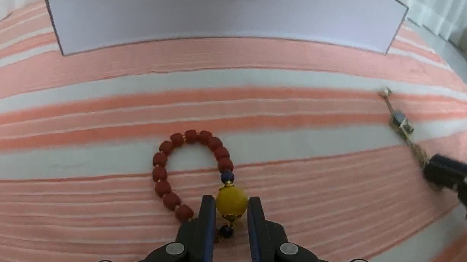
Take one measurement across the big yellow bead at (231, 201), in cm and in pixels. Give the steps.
Real span ≈ 1.6 cm
Edge pixels: (231, 185), (231, 215)
Span in the image = 215 − 185 = 30 px
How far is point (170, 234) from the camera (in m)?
0.12
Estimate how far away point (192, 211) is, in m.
0.13
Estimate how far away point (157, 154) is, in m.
0.14
